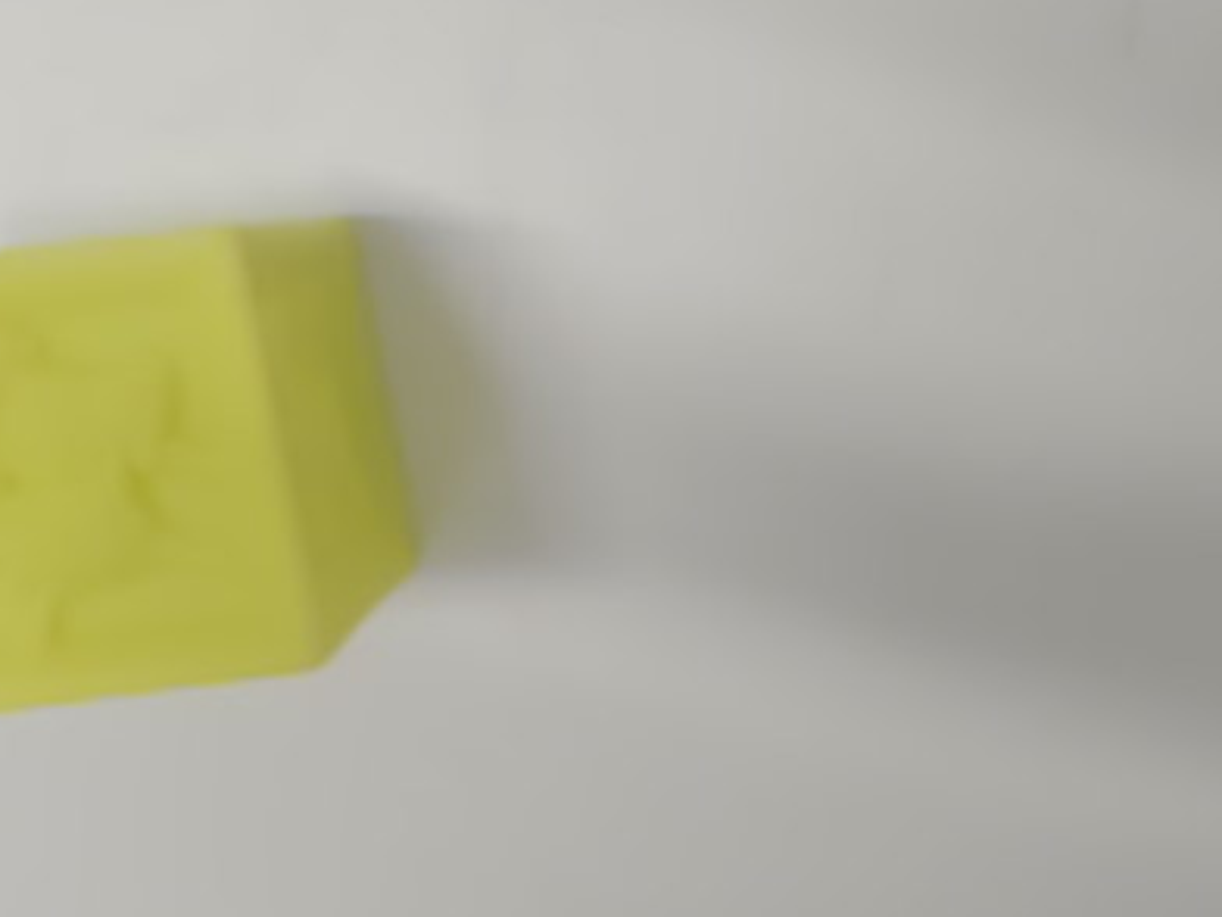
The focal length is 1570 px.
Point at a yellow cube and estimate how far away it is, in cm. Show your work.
Pixel: (113, 469)
Opposite edges: (75, 243), (133, 691)
Size in pixels = √((133 - 75)² + (691 - 243)²) = 452 px
Physical size ≈ 5.3 cm
Depth = focal length · physical size / size in pixels = 1570 · 5.3 / 452 = 18.4 cm
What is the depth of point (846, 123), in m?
0.225
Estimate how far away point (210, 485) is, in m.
0.189
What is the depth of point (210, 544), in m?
0.191
